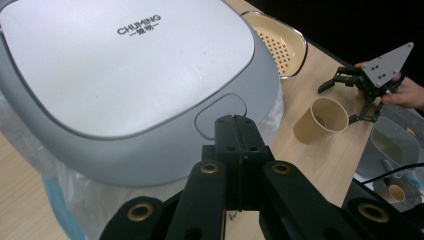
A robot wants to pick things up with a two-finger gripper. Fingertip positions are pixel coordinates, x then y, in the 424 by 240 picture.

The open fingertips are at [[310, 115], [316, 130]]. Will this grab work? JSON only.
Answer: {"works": false, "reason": "too_narrow"}

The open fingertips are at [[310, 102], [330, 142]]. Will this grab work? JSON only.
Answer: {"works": true}

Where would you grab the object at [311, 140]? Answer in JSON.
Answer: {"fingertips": [[304, 103], [337, 139]]}

